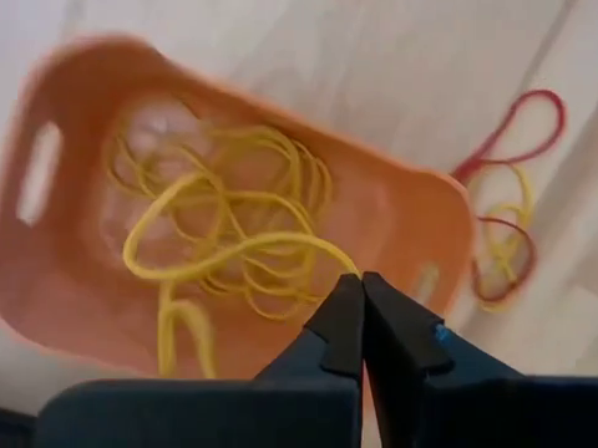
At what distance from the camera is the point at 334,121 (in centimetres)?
18.9

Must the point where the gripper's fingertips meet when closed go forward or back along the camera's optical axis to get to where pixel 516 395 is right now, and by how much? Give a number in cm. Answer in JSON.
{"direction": "back", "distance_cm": 7.4}

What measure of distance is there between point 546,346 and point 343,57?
21.4 cm

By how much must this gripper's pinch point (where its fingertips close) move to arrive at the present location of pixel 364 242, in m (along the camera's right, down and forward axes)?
(0.017, -0.011, 0.094)

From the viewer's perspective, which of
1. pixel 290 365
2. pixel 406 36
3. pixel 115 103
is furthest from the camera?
pixel 406 36

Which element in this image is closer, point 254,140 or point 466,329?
point 254,140

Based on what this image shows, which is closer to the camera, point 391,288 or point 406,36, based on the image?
point 391,288

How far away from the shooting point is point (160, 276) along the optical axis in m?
0.180

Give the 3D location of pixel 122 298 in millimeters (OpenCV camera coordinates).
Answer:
(-75, 32, 176)

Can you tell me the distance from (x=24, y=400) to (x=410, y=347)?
212 millimetres

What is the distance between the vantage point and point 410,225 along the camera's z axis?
18.8cm

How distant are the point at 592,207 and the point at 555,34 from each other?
10.0 centimetres

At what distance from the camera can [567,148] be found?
0.698 feet

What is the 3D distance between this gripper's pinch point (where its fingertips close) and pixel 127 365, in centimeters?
9.2

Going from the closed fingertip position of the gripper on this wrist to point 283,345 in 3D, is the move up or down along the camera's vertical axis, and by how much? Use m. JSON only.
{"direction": "down", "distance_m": 0.038}

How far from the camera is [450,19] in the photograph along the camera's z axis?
0.611 feet

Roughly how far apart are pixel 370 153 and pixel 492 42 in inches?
3.42

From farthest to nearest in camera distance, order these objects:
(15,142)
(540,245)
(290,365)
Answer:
(540,245) > (15,142) > (290,365)

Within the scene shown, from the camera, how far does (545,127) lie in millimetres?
207

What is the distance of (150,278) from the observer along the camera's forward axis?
0.597 feet

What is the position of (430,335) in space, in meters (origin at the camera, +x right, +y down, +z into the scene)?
(0.023, 0.019, 0.069)

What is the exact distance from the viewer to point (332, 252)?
0.635 ft

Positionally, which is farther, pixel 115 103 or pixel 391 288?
pixel 115 103

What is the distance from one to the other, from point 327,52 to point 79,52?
0.339 feet

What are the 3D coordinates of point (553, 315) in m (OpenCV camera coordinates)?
(0.157, 0.057, 0.239)

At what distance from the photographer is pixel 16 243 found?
0.453 feet

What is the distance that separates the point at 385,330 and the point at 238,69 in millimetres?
141
